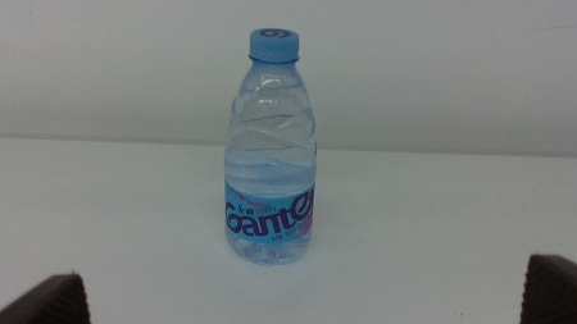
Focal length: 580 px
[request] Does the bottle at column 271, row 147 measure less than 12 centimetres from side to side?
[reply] Yes
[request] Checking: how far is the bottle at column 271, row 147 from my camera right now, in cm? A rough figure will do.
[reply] 39
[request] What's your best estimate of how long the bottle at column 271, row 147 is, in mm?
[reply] 168
